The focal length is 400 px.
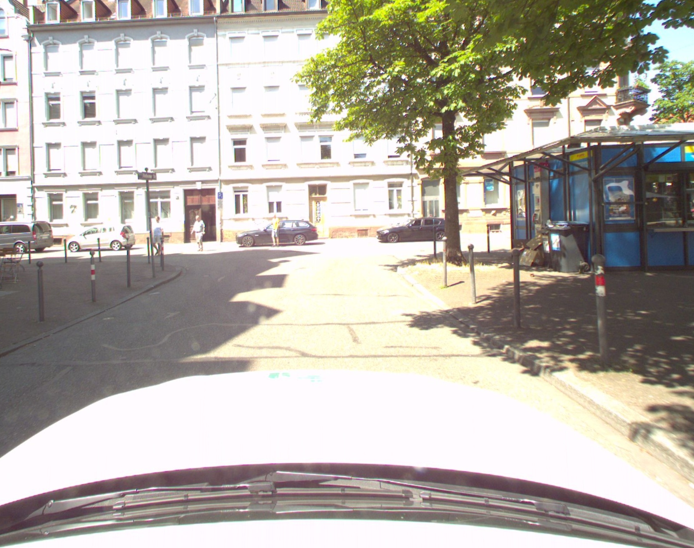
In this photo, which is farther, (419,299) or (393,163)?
(393,163)

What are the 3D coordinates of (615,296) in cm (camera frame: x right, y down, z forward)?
(425, 29, 724)

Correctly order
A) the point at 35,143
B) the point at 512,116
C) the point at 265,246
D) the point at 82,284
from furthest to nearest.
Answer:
the point at 35,143 > the point at 265,246 > the point at 512,116 > the point at 82,284

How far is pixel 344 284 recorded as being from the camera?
9248 millimetres

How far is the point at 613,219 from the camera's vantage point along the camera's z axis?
30.3 ft

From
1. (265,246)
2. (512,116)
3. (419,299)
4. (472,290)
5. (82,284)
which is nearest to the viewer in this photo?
(419,299)

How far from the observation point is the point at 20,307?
685cm

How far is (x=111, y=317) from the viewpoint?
21.9 feet

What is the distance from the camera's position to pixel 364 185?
2781cm

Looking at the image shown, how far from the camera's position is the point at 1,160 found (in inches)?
980

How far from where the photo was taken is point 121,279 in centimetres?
1026

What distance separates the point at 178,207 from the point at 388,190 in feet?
48.3

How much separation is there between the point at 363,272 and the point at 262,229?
1279 cm

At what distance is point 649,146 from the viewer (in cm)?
910

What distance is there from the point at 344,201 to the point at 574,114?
16.4 m

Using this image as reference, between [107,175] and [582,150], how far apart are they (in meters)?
27.8

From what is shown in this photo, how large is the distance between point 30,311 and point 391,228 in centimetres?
1895

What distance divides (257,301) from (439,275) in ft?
13.7

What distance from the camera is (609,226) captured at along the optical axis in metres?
9.26

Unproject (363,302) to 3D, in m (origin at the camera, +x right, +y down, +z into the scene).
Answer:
(0.25, 0.49, 7.62)

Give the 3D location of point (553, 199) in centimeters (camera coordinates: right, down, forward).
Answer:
(504, -189, 1066)

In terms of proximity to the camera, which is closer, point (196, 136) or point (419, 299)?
point (419, 299)

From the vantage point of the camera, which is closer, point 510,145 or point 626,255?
point 626,255
